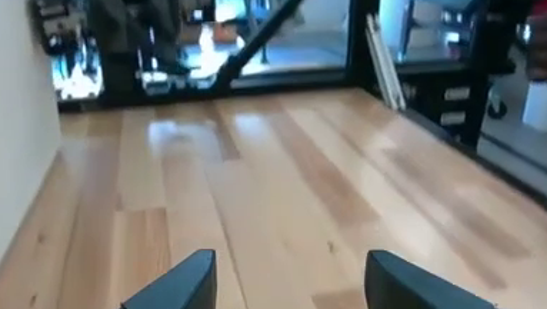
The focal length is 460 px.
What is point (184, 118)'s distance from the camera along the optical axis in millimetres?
617

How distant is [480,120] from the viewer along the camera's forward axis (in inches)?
31.82

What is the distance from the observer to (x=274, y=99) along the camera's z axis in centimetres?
69.1

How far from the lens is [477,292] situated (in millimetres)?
308

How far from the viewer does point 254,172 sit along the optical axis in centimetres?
47.2

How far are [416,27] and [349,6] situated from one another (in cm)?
334.9

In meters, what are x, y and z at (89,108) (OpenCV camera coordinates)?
(-0.260, -0.065, 0.647)

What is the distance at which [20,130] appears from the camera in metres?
0.384

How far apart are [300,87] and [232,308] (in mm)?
486

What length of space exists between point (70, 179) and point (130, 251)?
5.88 inches

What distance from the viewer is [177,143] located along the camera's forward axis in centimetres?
53.8

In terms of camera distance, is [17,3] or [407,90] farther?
[407,90]

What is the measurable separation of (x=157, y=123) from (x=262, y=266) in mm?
327

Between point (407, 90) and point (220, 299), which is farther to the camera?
point (407, 90)

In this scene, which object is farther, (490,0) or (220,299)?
(490,0)

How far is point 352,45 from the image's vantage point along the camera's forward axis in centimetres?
72.6

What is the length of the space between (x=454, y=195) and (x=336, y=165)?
119 mm

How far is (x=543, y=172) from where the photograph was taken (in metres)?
2.281

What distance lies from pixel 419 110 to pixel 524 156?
6.435 feet

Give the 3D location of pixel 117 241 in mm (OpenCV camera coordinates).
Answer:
(-123, 68, 355)

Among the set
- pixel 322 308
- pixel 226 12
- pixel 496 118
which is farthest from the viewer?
pixel 496 118

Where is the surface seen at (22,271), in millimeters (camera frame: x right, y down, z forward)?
(-181, 84, 318)

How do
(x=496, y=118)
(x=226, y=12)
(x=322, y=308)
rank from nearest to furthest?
(x=322, y=308)
(x=226, y=12)
(x=496, y=118)
